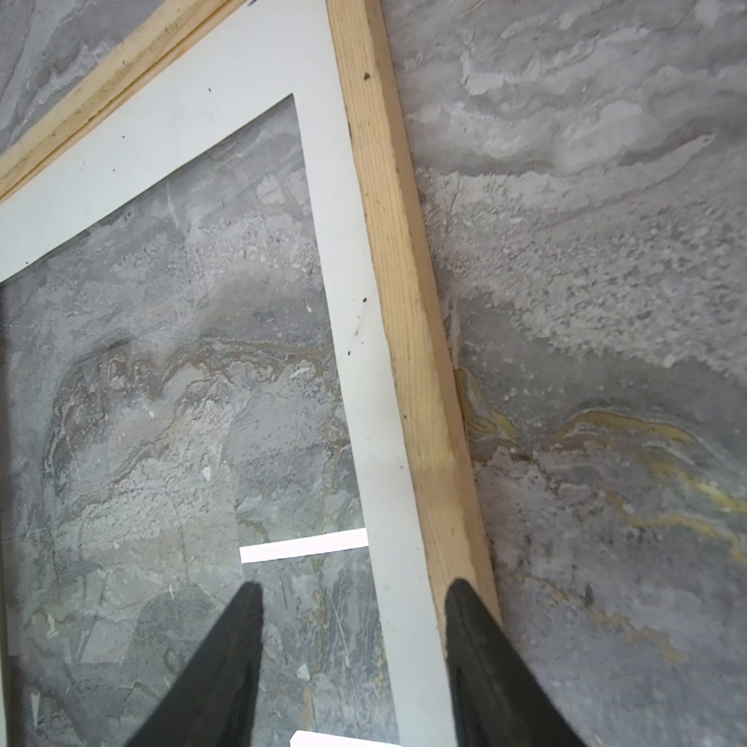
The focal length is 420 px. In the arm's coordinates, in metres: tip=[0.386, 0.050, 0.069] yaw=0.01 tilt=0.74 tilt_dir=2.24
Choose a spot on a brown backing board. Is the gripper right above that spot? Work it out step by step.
Brown backing board: at (446, 480)
Spot straight below the gripper: (426, 537)
Gap right in the picture ~ 0.012 m
Gap up in the picture ~ 0.021 m
Picture right, in the arm's axes = (cos(yaw), sin(yaw)) = (cos(0.01), sin(0.01)) = (1.000, 0.010)
Picture up, in the arm's axes = (-sin(yaw), cos(yaw)) = (-0.010, 1.000)
Move = gap right * picture right + gap up * picture up = 0.012 * (1.000, 0.010) + 0.021 * (-0.010, 1.000) = (0.012, 0.021) m
Target = tip + move = (0.386, 0.050) + (0.012, 0.021) = (0.398, 0.071) m
Distance to move = sqrt(0.012**2 + 0.021**2) = 0.024 m
Lined up (within 0.02 m)? 0.024 >= 0.02, so no
